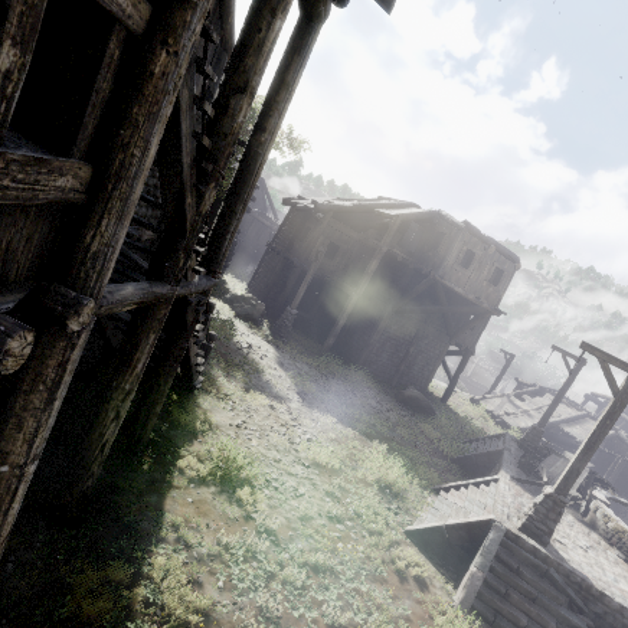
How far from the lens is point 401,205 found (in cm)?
2622

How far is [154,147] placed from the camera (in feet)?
13.8

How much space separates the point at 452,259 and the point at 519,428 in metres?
13.1

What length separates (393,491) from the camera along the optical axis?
1283 cm

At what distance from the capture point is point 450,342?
27154mm

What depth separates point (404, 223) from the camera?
26732 millimetres

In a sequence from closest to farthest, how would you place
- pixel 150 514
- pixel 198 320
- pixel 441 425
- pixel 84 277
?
pixel 84 277 < pixel 150 514 < pixel 198 320 < pixel 441 425

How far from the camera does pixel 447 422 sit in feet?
74.5

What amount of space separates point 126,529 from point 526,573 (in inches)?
324

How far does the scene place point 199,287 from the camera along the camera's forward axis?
7.97m

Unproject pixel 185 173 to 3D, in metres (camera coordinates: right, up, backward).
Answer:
(-1.41, 1.55, -5.40)

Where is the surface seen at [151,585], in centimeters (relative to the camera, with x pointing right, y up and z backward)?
(-225, -383, -643)

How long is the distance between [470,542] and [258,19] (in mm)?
10970

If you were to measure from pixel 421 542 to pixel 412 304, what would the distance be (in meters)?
16.2

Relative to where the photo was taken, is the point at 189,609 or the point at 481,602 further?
the point at 481,602

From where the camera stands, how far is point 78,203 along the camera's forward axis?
150 inches

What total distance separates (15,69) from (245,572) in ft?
23.9

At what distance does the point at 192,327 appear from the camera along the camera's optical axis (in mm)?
8998

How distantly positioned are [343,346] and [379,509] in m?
16.4

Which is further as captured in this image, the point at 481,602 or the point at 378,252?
the point at 378,252

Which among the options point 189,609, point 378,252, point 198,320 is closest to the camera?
point 189,609

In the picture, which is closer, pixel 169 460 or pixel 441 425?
pixel 169 460

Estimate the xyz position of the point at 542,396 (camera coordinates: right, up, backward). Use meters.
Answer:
(18.46, -6.71, -35.37)
